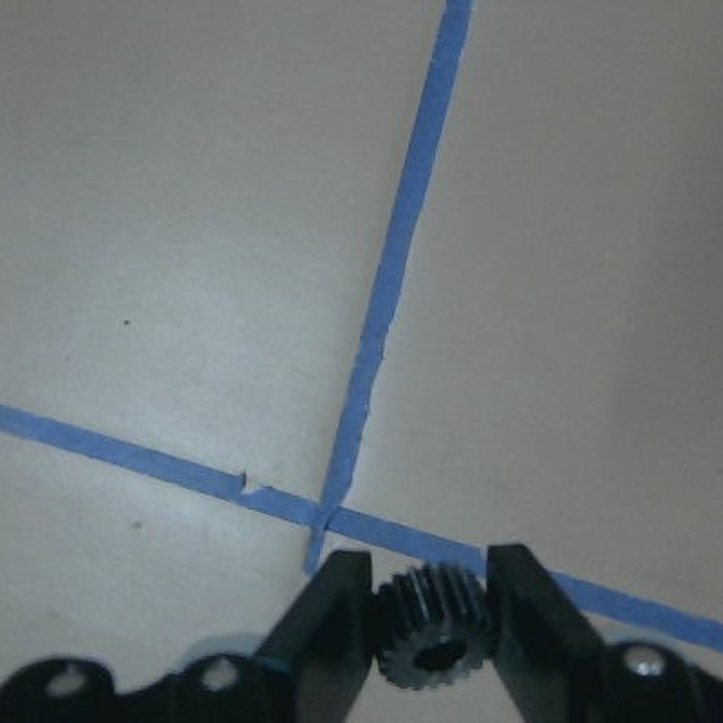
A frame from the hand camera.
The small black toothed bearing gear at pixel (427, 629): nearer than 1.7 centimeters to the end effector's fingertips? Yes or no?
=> no
